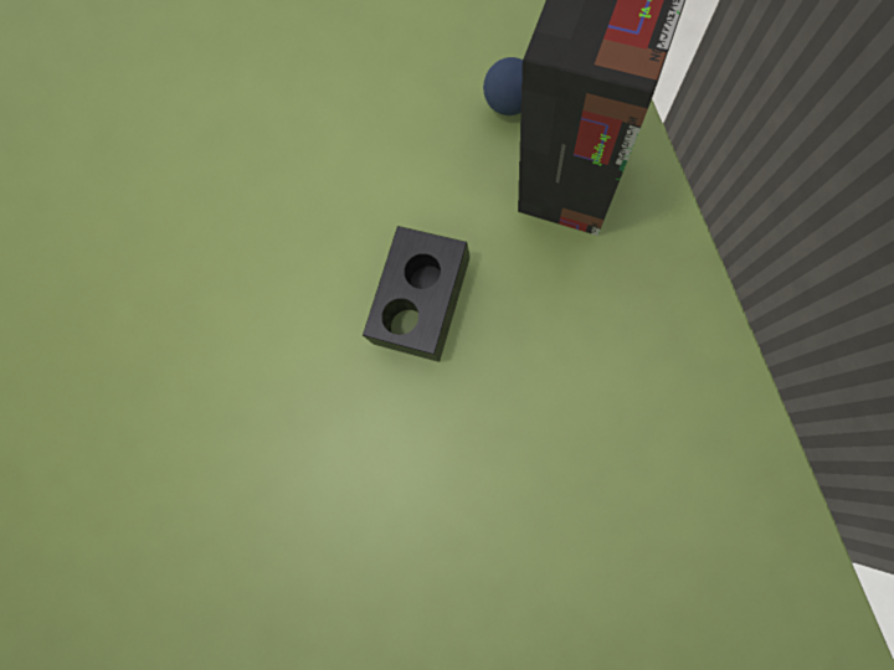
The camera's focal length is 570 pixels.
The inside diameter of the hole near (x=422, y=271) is 25 millimeters.
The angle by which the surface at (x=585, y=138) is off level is 90 deg.
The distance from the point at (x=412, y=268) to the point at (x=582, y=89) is 180 millimeters.
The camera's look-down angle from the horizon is 76 deg.
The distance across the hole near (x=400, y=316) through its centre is 25 millimeters.
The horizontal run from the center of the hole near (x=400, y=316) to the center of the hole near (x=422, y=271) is 34 millimeters.
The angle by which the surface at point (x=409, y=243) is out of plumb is 90 deg.
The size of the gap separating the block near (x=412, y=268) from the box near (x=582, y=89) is 49 millimeters.
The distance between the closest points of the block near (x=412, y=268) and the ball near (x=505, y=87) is 108 millimeters.
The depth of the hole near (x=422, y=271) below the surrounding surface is 27 millimeters.
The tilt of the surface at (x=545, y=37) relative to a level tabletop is 0 deg.
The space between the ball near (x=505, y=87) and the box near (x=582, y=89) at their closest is 18 millimeters.
